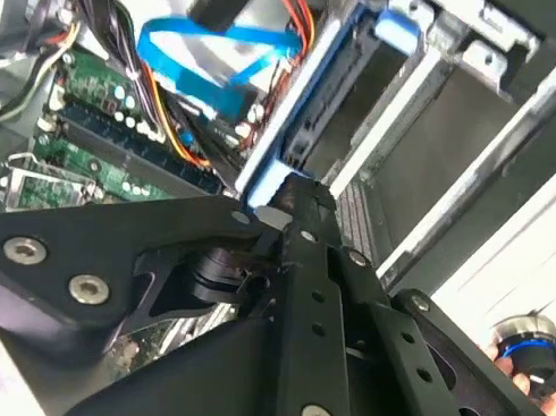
what depth is the spot near column 310, row 96 at
Give it in m. Answer in JSON.
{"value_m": 0.198}
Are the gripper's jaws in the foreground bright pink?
No, they're black.
Judging by depth only, is the spot at pixel column 379, row 83 nearer to the viewer than the spot at pixel column 238, row 77? Answer in JSON.
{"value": true}
How far away does the spot at pixel column 129, row 161 sit from the point where this was shot, in m? Answer in JSON.
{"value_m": 0.346}
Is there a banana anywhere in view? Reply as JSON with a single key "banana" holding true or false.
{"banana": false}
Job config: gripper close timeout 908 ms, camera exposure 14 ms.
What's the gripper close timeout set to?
The gripper close timeout is set to 908 ms.
How far back from the lens is the spot at pixel column 375, row 263, in m? Answer in JSON.
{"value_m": 0.260}
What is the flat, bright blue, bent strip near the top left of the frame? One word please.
Cable
